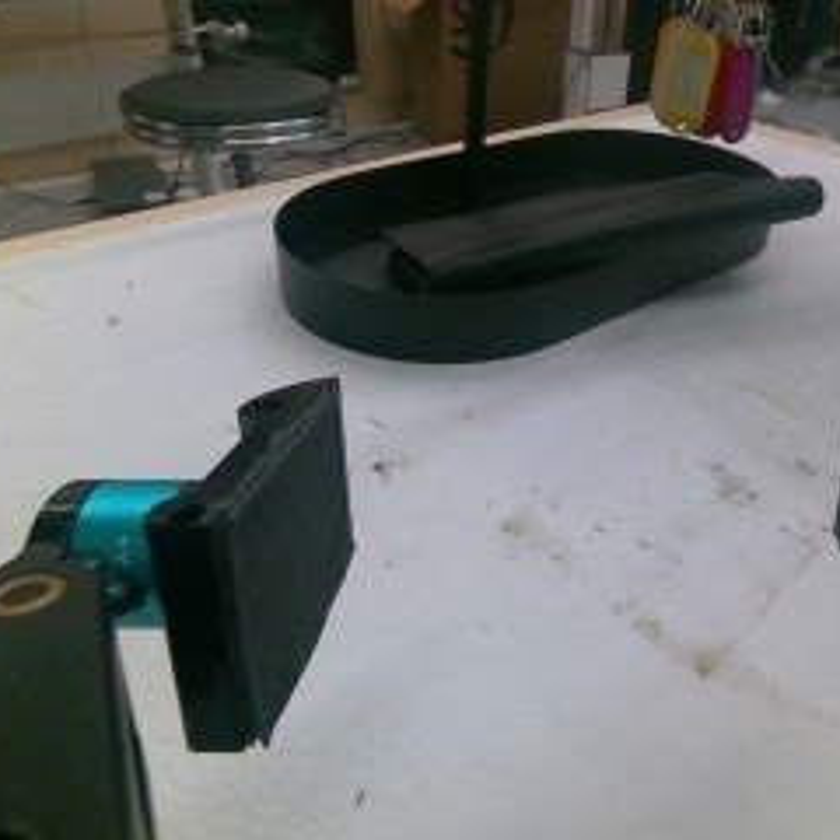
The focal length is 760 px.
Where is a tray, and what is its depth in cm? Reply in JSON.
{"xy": [365, 306], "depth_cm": 29.4}
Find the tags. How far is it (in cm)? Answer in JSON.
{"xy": [705, 82], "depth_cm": 37.5}
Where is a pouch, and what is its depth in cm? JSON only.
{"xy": [575, 225], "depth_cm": 31.7}
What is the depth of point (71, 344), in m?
0.304
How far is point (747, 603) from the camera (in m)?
0.212
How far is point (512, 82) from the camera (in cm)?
242.3
